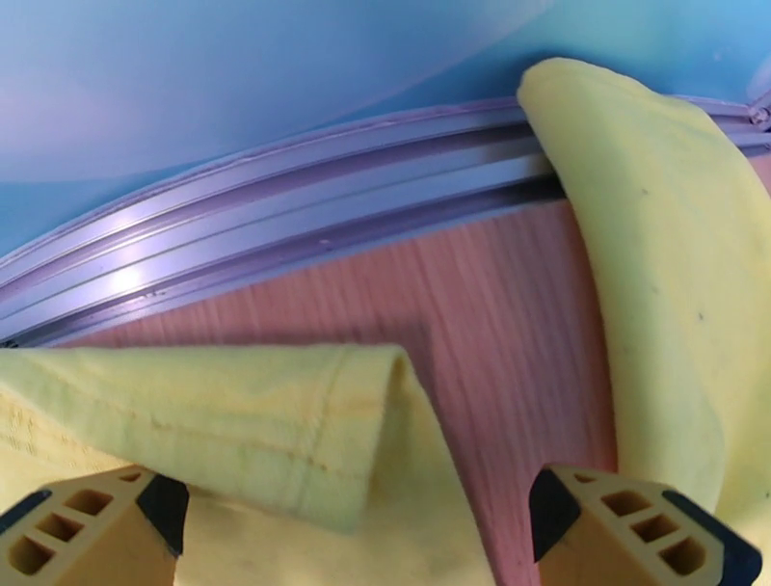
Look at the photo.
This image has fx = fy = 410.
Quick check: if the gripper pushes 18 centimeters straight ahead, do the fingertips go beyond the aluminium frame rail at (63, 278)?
yes

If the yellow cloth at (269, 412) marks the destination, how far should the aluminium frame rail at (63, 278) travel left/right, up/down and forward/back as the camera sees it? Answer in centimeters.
right by 12.3 / down by 3.7 / back by 6.1

